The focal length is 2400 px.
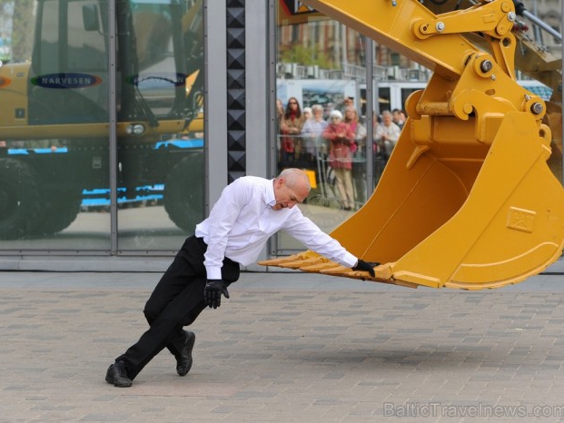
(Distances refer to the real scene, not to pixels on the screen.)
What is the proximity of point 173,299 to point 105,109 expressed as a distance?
11.5 m

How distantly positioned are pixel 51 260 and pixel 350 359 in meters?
10.4

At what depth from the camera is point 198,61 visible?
25.3 meters

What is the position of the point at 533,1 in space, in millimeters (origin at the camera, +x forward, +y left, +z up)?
(24511, -2570, 2148)

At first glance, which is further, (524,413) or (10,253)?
(10,253)

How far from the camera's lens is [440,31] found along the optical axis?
15.0m

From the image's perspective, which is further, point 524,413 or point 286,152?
point 286,152

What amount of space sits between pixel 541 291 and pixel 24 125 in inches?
262

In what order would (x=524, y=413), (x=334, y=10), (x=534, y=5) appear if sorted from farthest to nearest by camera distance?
(x=534, y=5) > (x=334, y=10) > (x=524, y=413)

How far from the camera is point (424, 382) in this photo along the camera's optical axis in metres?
14.1

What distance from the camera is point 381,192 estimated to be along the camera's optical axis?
653 inches

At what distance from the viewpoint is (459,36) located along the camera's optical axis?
15225mm

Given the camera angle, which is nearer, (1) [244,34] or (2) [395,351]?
(2) [395,351]

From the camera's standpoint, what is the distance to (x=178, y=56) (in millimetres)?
25379

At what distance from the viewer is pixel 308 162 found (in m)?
25.3

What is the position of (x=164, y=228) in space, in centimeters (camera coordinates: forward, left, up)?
(2566, 125, -18)

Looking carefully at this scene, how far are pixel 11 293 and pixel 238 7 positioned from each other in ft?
13.8

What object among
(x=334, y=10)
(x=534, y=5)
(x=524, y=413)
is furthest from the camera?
(x=534, y=5)

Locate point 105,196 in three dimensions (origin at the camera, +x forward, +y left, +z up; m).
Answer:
(25.78, 1.89, 0.16)

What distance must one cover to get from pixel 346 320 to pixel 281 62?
655 centimetres

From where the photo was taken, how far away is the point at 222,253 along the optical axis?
13.9 m

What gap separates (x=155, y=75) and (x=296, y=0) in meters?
2.01

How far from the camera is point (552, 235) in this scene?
1523 cm
